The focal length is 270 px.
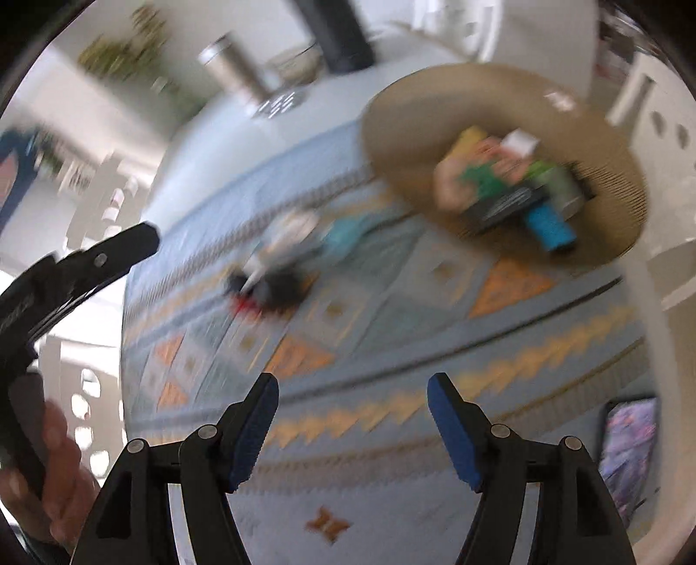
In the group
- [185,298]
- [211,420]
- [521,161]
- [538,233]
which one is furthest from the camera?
[185,298]

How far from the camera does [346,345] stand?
0.227 m

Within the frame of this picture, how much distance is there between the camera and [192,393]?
271 millimetres

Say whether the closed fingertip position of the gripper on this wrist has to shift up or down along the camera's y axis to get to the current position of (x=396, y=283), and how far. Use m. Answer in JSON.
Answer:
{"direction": "up", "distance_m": 0.058}

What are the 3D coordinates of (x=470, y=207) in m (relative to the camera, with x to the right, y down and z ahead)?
(0.096, -0.080, 0.190)

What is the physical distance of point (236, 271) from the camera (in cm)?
25.9

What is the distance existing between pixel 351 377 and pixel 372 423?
42mm

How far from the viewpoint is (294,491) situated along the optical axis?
0.669 feet

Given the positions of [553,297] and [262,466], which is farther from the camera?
[262,466]

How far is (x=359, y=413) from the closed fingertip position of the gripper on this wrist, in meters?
0.094

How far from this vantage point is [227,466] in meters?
0.062

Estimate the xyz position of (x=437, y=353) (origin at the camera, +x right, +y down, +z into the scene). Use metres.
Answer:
(0.067, 0.036, 0.201)

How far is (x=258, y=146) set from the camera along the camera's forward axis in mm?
365

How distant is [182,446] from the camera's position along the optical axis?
6.3cm

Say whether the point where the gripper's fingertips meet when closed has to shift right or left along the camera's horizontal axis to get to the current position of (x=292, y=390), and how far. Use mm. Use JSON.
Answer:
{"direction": "left", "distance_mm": 55}

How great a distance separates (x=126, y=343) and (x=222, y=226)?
28.9 cm

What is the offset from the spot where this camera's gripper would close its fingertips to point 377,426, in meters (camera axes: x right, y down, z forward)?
(0.020, 0.059, 0.071)

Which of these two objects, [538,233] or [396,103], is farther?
[396,103]

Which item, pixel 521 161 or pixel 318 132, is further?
pixel 318 132

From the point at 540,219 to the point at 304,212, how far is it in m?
0.238

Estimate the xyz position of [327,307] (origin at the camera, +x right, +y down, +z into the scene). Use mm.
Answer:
(-21, -1, 243)

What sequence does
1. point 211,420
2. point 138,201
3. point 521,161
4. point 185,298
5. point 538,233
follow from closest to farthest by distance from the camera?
point 538,233
point 521,161
point 211,420
point 185,298
point 138,201

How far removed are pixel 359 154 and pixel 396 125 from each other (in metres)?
0.072

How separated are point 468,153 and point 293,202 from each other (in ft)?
0.663

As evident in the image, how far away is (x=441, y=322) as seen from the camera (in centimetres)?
20.7

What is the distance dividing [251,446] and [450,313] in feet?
0.579

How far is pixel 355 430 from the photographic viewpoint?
0.205 metres
